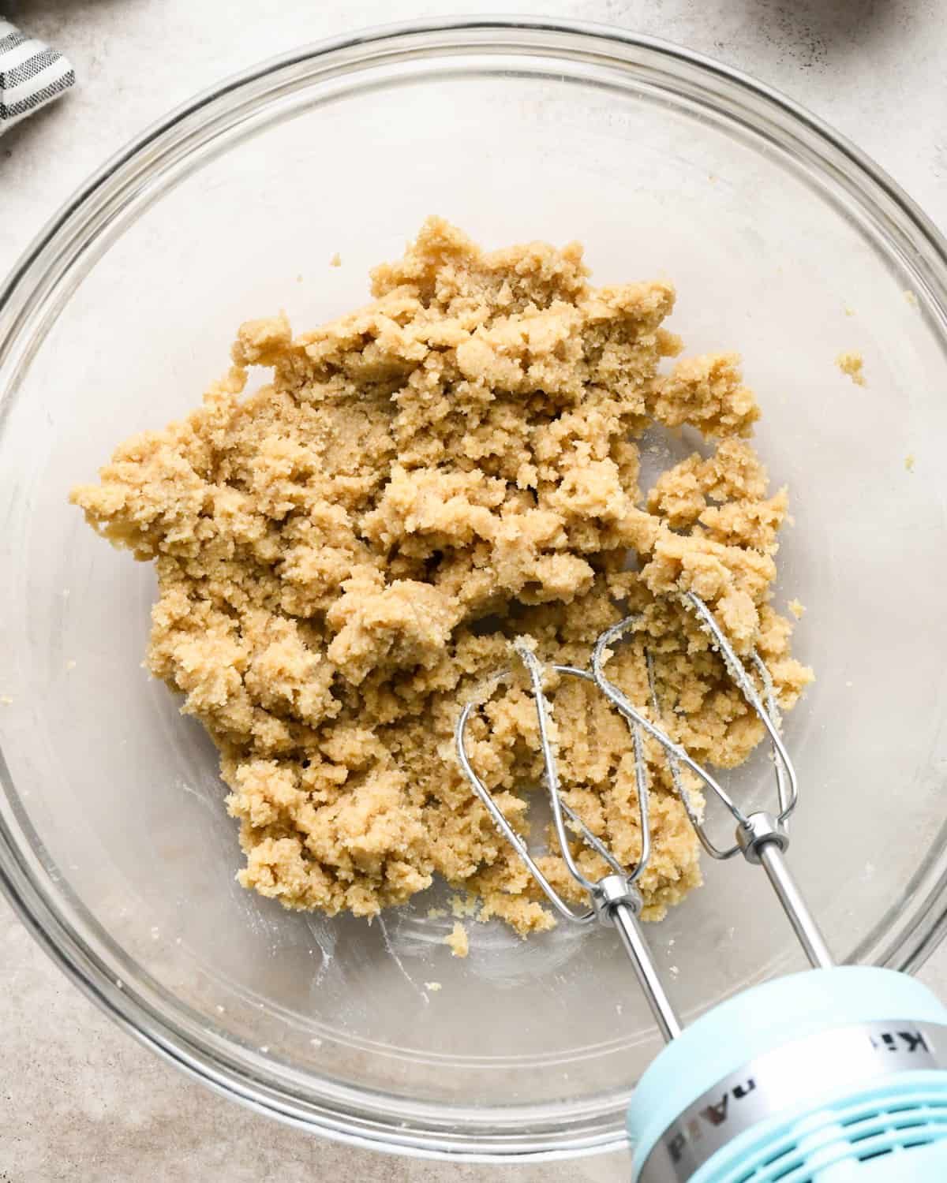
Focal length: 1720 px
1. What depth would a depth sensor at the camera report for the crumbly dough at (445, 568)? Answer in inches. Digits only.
18.4
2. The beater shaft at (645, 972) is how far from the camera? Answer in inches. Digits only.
15.5
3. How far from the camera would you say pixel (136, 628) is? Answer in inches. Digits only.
19.4
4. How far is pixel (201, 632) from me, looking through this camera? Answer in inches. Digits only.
18.1
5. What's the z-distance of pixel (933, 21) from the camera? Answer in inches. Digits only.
20.2
